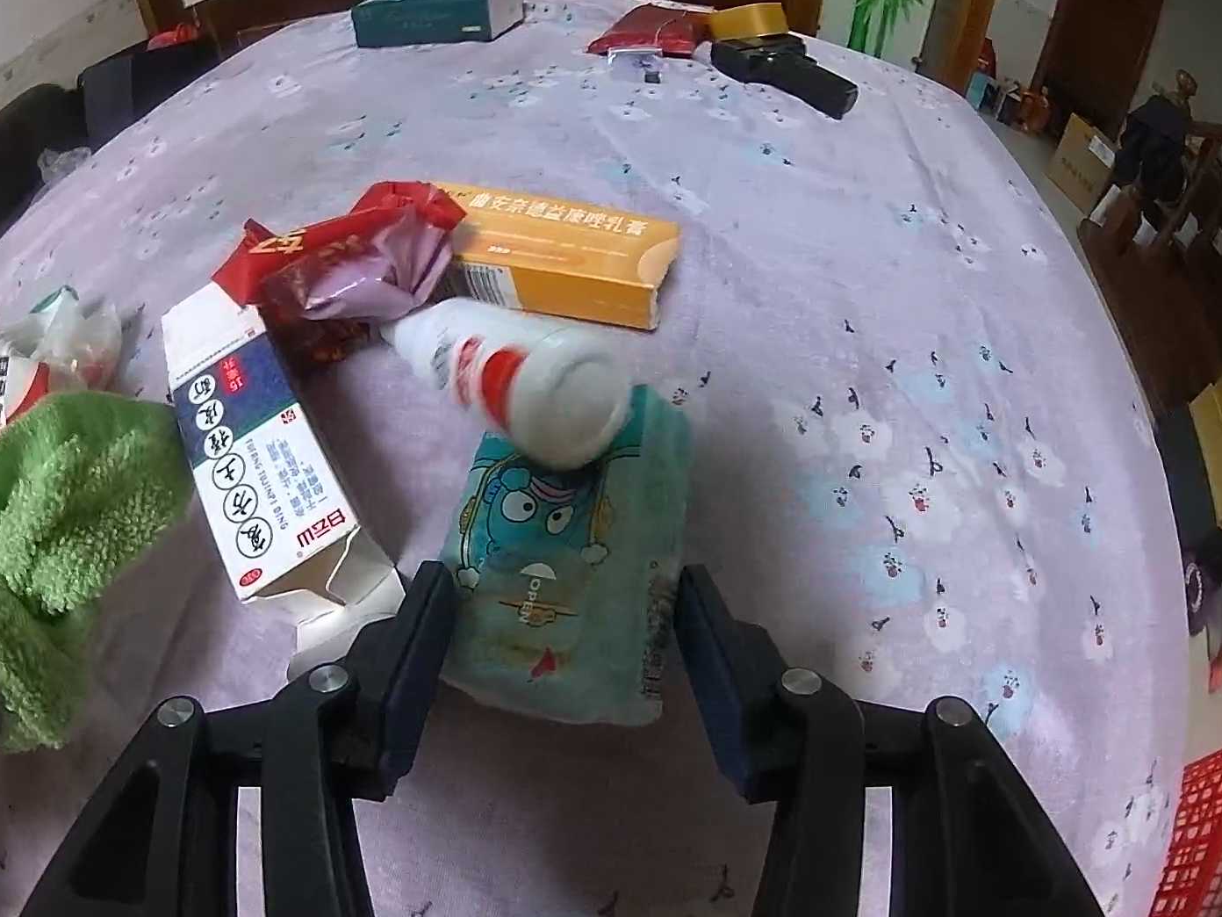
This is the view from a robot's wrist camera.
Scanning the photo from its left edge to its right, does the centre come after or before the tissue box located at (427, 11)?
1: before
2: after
2
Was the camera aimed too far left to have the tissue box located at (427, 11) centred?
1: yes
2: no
2
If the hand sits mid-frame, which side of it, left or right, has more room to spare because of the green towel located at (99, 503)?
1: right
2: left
1
